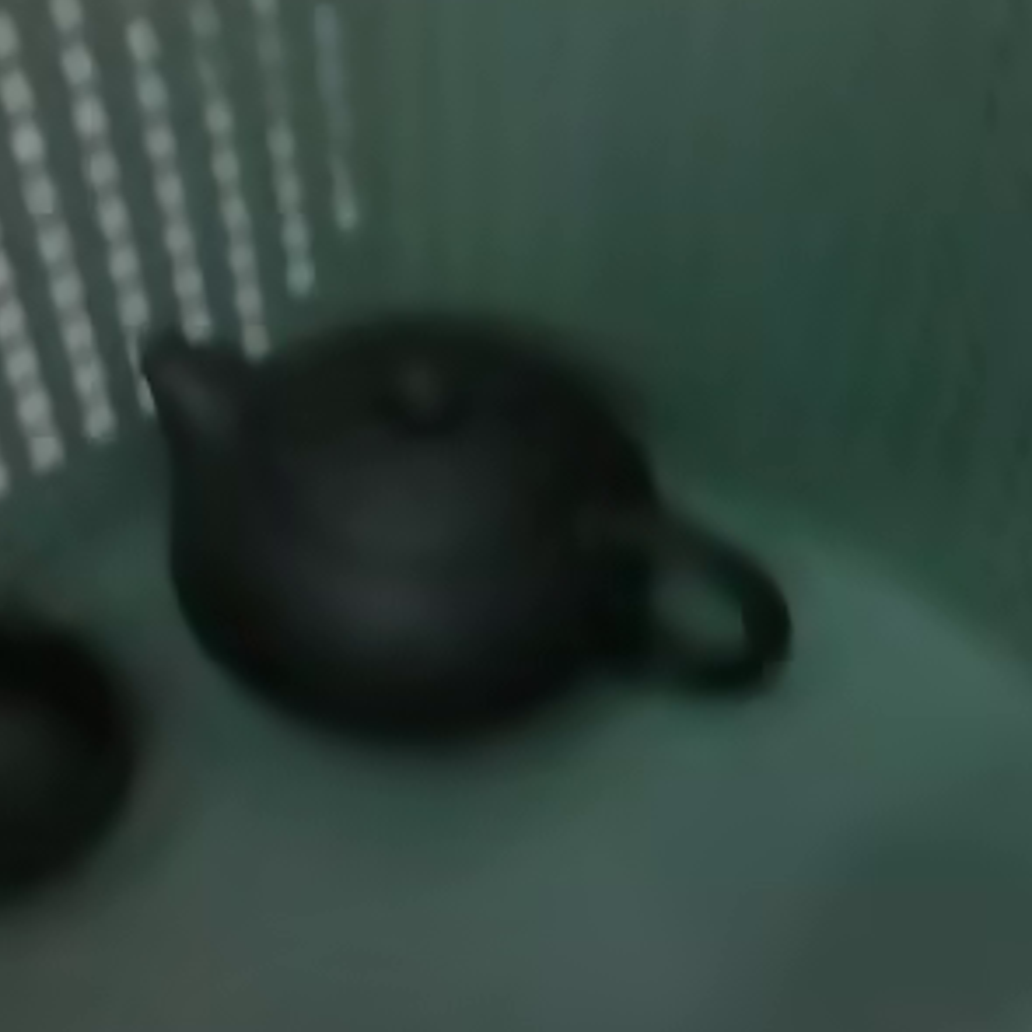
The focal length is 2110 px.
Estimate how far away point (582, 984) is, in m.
0.335
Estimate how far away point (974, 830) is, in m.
0.359
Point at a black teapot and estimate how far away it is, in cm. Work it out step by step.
Pixel: (425, 529)
Edge pixels: (453, 319), (484, 723)
Apparent size = √((484 − 453)² + (723 − 319)²) = 405 px
Real size ≈ 6.7 cm
Depth = focal length × real size / apparent size = 2110 × 6.7 / 405 = 34.9 cm
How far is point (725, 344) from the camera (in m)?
0.377
